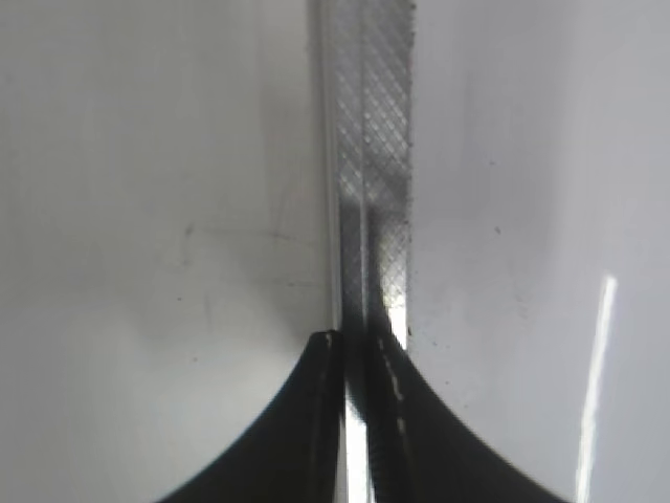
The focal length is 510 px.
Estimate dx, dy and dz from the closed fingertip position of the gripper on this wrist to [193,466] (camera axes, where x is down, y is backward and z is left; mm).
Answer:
(21, -1, 36)

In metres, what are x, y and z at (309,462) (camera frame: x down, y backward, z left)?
(0.031, -0.071, 0.004)

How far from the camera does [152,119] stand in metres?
0.098

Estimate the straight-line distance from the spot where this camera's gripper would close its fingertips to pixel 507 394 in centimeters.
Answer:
3.7

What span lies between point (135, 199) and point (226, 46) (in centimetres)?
3.5

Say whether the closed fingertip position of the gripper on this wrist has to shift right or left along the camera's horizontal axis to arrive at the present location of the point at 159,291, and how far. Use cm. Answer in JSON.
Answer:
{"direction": "left", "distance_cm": 4.0}

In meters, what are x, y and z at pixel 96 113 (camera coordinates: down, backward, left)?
(-0.023, -0.097, 0.045)

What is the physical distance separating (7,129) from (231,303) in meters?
0.053

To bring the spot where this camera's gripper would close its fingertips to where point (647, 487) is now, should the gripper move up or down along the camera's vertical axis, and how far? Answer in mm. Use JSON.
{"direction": "down", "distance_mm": 30}

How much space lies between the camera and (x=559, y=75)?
3.90 inches

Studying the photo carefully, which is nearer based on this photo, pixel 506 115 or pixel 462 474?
pixel 462 474

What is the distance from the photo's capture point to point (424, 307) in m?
0.114

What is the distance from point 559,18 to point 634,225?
45mm

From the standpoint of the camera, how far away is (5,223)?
0.333 ft

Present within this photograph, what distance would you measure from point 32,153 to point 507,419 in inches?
4.55

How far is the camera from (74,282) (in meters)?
0.107

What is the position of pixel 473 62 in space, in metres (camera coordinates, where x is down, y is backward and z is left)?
(-0.034, -0.099, -0.026)

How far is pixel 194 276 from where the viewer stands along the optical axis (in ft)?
0.354

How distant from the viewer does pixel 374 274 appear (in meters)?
0.111

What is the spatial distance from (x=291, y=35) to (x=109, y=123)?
0.038m

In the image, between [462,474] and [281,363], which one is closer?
[462,474]

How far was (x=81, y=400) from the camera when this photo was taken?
11.4 centimetres

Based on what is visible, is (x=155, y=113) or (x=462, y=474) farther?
(x=155, y=113)

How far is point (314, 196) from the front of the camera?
0.350 ft

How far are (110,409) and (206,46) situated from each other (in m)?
0.081
